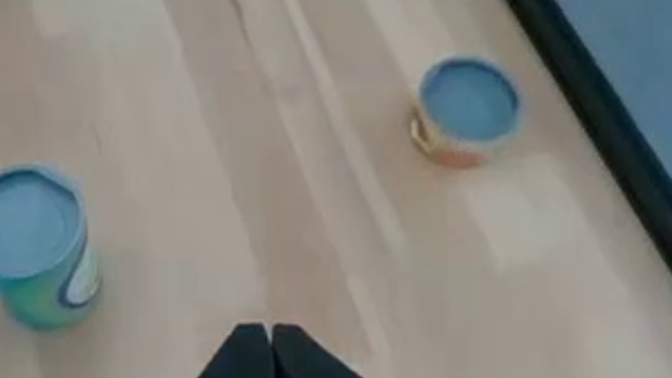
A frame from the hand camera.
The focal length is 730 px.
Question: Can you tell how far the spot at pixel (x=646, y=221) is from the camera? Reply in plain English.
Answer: The camera is 50.3 cm from the spot at pixel (x=646, y=221).

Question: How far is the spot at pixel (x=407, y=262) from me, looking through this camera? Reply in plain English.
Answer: The spot at pixel (x=407, y=262) sits about 46.6 cm away.

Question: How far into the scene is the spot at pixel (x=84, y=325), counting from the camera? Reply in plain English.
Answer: Around 41.0 cm.

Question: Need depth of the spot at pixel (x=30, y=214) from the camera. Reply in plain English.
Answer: 35.5 cm.

